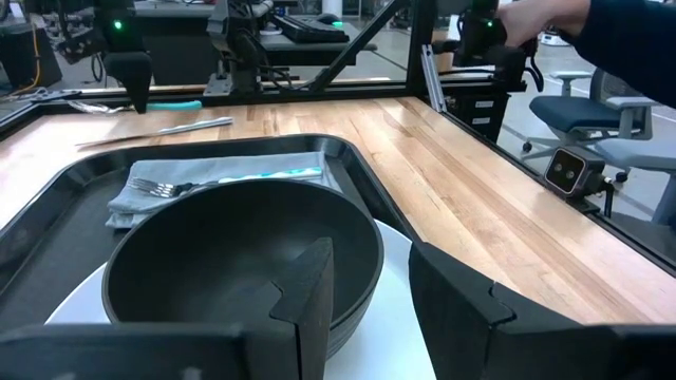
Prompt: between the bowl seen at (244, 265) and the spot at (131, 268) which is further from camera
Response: The bowl seen at (244, 265).

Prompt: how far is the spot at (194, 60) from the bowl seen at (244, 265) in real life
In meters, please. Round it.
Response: 1.18 m.

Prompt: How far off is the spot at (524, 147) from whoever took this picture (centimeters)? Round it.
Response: 239 cm.

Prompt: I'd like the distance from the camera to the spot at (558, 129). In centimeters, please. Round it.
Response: 182 cm.

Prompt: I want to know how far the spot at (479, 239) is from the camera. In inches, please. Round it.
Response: 13 in.

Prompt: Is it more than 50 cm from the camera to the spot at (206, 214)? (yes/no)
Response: No.

